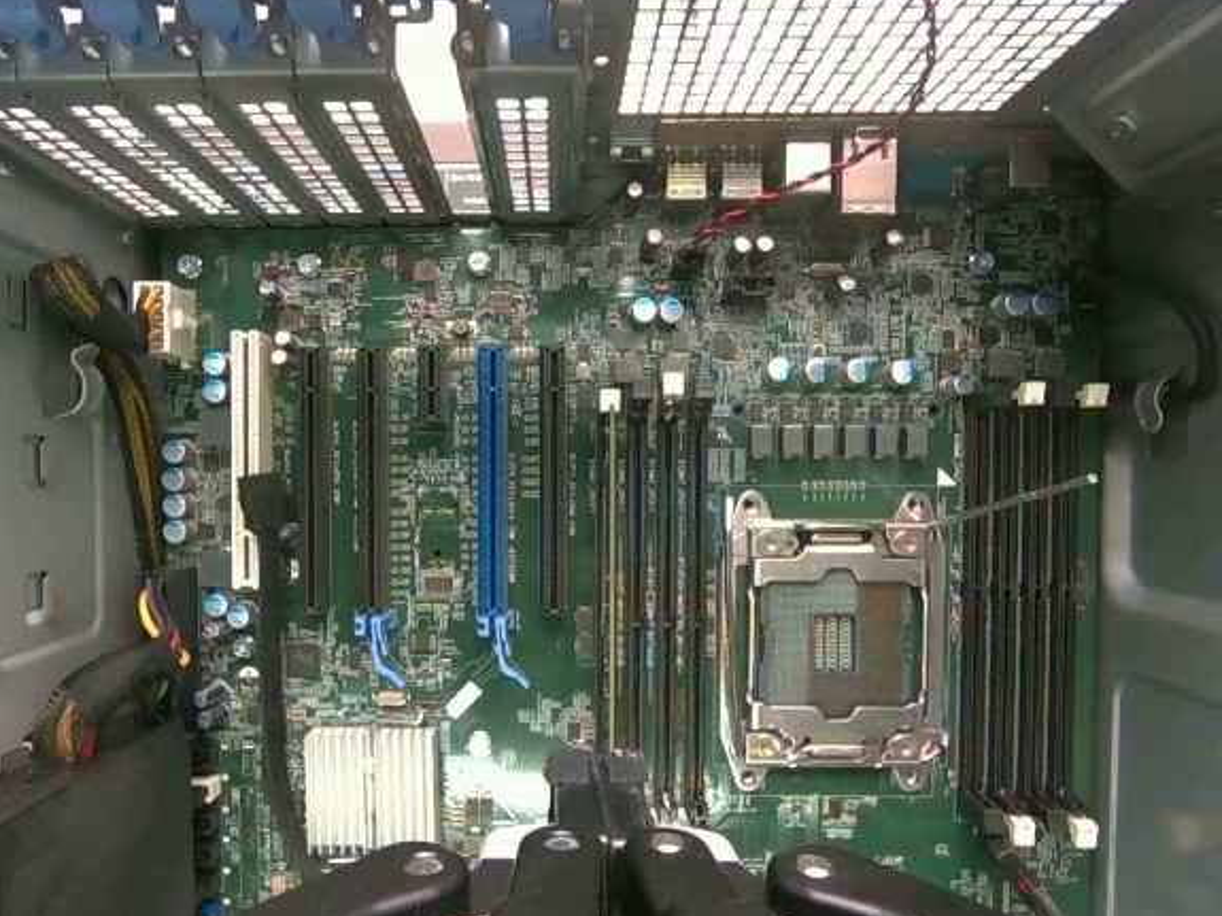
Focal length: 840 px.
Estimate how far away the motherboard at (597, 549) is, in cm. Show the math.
True size ~ 32.0 cm
Opposite edges: (171, 549), (1095, 549)
Size in pixels = 1095 - 171 = 924 px
Depth = focal length * true size / size in pixels = 840 * 32.0 / 924 = 29.1 cm
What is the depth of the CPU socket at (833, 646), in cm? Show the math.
True size ~ 8.3 cm
Opposite edges: (833, 521), (833, 766)
Size in pixels = 766 - 521 = 245 px
Depth = focal length * true size / size in pixels = 840 * 8.3 / 245 = 28.5 cm
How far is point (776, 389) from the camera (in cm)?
28.6
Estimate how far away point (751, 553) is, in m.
0.28
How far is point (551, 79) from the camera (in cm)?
18.2
